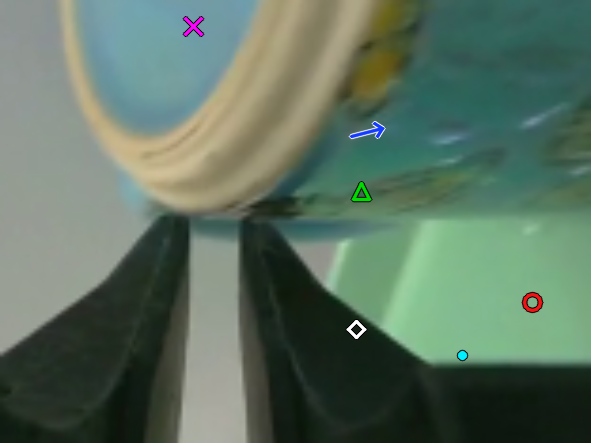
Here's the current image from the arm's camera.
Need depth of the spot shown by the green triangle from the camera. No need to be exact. Approximately 111 mm.
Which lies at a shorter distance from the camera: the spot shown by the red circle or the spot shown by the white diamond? The spot shown by the white diamond.
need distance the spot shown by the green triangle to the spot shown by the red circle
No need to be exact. Approximately 102 mm.
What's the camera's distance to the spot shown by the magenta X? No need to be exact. Approximately 103 mm.
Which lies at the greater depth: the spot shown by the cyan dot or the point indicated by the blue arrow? The spot shown by the cyan dot.
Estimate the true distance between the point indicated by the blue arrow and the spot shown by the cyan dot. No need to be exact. Approximately 132 mm.
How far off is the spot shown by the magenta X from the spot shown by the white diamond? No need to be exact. Approximately 42 mm.
